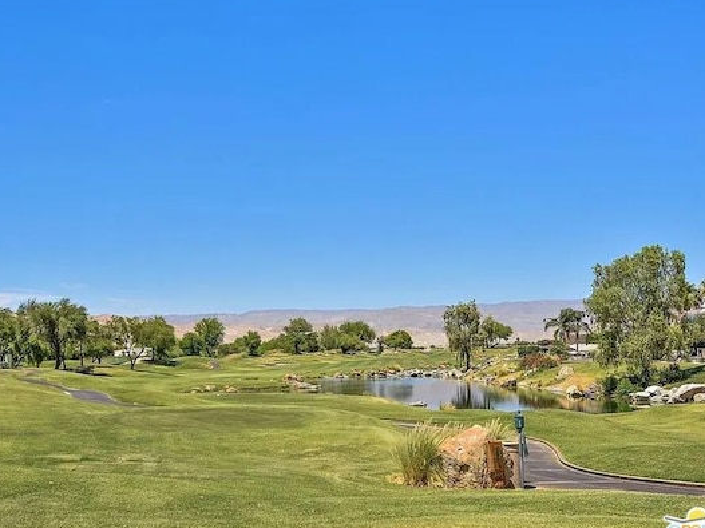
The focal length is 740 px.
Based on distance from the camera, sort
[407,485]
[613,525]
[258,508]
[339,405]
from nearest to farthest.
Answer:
1. [613,525]
2. [258,508]
3. [407,485]
4. [339,405]

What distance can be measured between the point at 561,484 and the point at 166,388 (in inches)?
2371

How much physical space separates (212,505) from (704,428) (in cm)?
3046

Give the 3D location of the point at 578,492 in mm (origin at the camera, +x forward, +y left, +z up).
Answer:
(18460, -5636, -5704)

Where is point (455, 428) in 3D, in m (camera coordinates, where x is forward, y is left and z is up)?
(23.95, -3.33, -5.31)

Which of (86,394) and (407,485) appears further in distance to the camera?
(86,394)

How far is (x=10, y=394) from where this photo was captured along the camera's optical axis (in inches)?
1723

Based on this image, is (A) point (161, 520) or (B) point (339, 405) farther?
(B) point (339, 405)

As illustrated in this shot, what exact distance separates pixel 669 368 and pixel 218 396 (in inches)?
1872

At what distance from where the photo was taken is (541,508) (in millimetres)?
15758

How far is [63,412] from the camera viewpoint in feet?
124

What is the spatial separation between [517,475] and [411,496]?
6453mm

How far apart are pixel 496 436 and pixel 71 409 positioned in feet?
83.1

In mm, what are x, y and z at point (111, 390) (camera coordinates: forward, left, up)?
(61463, 19860, -10492)

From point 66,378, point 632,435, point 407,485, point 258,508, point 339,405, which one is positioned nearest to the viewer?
point 258,508

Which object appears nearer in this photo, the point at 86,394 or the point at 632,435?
the point at 632,435

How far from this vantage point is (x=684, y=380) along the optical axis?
72905mm

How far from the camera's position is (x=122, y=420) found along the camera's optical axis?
34.1 m

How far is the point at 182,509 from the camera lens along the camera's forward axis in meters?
15.4

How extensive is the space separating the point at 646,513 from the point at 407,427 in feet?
75.6

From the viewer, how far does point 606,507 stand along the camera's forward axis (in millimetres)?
15747

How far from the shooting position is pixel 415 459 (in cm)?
2177

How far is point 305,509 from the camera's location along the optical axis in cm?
1545
